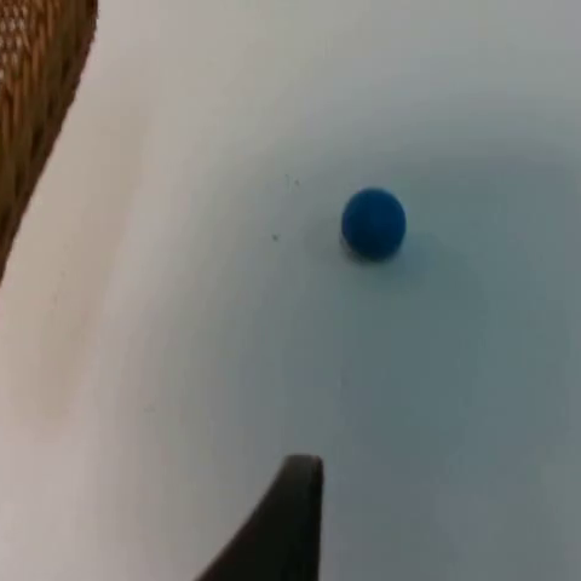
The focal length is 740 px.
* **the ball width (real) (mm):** 40
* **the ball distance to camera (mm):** 441
